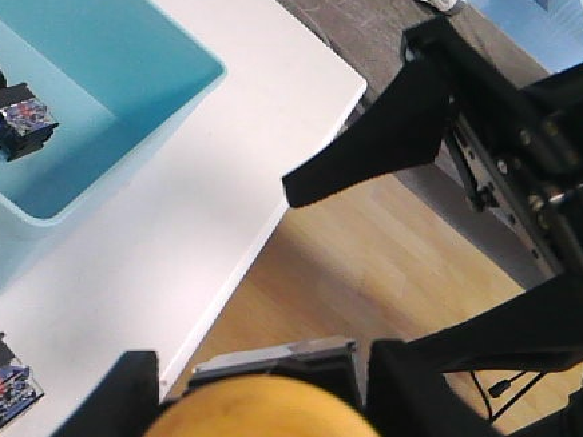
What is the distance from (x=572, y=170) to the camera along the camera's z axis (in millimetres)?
222

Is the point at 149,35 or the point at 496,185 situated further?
the point at 149,35

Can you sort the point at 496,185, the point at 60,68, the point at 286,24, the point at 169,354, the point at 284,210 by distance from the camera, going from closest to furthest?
the point at 496,185 < the point at 169,354 < the point at 60,68 < the point at 284,210 < the point at 286,24

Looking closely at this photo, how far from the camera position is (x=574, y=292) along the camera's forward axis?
0.209 m

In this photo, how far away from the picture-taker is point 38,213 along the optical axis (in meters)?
0.443

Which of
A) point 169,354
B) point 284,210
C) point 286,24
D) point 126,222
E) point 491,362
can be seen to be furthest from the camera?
point 286,24

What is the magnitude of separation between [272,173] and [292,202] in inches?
15.38

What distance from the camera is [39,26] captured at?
52.9cm

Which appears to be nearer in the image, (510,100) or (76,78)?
(510,100)

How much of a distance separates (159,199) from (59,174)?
0.265 feet

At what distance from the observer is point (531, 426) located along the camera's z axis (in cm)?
47.1

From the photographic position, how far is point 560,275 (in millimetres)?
213

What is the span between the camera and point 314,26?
38.39 inches

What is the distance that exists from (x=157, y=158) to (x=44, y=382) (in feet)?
0.738

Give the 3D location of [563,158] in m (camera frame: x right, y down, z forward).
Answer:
(0.091, -0.020, 0.222)

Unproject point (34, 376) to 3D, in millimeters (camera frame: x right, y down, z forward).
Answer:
(-146, 89, 376)

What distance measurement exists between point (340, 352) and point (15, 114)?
1.291ft

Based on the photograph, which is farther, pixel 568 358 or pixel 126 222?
pixel 126 222

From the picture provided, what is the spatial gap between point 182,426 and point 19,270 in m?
0.303

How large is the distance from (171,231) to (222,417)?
0.434 metres

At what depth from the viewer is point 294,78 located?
787 mm

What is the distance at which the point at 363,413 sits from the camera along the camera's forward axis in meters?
0.107

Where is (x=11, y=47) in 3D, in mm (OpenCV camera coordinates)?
(-226, -138, 523)
